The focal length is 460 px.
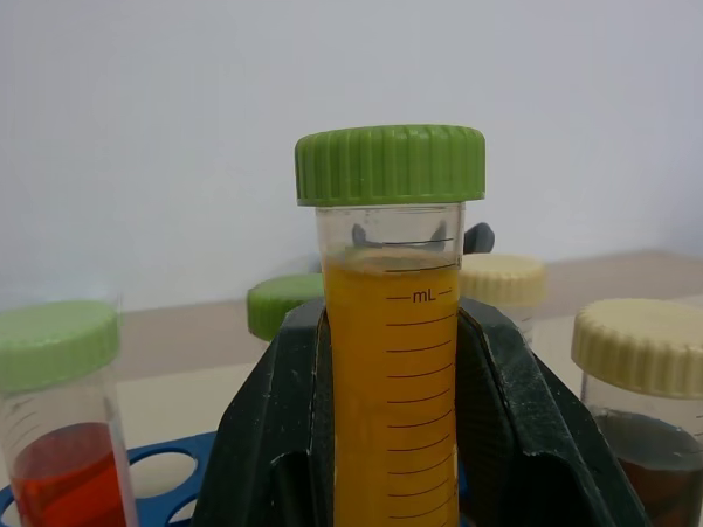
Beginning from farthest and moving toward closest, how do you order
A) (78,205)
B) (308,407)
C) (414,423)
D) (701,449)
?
1. (78,205)
2. (701,449)
3. (414,423)
4. (308,407)

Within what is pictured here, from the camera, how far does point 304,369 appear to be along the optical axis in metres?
0.070

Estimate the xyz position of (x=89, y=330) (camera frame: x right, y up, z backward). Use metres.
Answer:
(-0.074, -0.019, -0.128)

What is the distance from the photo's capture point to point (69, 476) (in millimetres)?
131

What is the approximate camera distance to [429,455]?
0.283ft

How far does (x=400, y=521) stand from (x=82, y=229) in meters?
0.543

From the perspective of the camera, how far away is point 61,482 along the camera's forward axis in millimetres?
131

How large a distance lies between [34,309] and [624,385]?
0.168 meters

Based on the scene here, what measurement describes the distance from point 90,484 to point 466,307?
125mm

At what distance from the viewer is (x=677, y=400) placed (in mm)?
111

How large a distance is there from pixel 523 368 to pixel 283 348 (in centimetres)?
3.7

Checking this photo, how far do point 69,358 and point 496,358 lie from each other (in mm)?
113

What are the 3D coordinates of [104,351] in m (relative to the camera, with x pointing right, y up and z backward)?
(-0.071, -0.025, -0.130)

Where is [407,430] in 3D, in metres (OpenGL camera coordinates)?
(0.010, -0.031, -0.084)

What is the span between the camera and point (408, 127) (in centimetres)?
7.2

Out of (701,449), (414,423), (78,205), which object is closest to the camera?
(414,423)

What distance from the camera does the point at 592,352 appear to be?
0.117 meters

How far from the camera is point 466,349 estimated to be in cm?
8.1

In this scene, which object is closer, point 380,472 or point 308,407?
point 308,407

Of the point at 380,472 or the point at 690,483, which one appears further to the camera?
the point at 690,483

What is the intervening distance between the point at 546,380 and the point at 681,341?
65 millimetres

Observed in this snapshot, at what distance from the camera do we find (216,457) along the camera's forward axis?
61mm

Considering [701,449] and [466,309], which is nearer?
[466,309]
